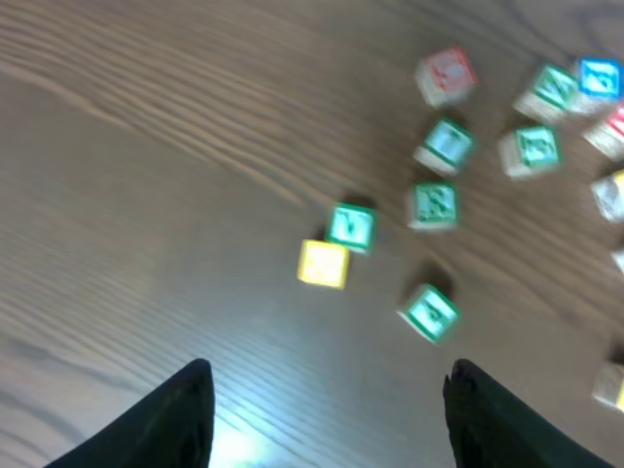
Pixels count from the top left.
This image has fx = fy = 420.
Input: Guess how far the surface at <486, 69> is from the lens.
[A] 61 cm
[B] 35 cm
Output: [B] 35 cm
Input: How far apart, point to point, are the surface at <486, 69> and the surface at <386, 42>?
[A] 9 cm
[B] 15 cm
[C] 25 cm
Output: [A] 9 cm
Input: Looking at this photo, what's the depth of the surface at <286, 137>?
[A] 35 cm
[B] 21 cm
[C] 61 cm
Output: [A] 35 cm
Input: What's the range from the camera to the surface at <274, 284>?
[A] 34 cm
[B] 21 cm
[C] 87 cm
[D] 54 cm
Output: [A] 34 cm
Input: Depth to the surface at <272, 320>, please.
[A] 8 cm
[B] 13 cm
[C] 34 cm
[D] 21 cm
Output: [C] 34 cm
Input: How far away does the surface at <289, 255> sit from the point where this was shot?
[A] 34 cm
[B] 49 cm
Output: [A] 34 cm
